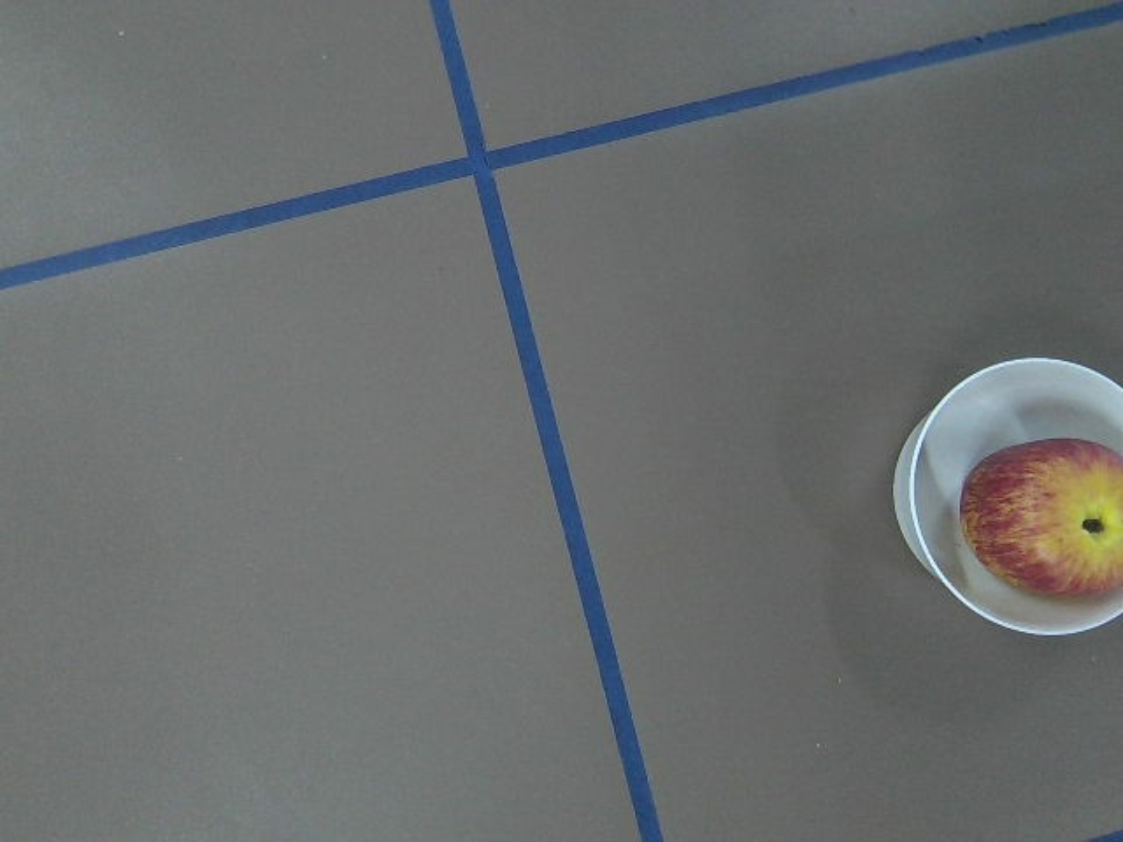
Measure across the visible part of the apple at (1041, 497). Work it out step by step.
Real size ≈ 6.3 cm
Endpoints: (1041, 441), (1041, 592)
Size in the image = 592 - 441 = 151 px
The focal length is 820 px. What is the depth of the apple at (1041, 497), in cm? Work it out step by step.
Distance = focal length × real size / size in the image = 820 × 6.3 / 151 = 34.2 cm
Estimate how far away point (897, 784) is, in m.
0.386
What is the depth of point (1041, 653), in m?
0.393
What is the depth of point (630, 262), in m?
0.407
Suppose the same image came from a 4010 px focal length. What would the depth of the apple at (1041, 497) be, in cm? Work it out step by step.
Distance = focal length × real size / size in the image = 4010 × 6.3 / 151 = 167.3 cm
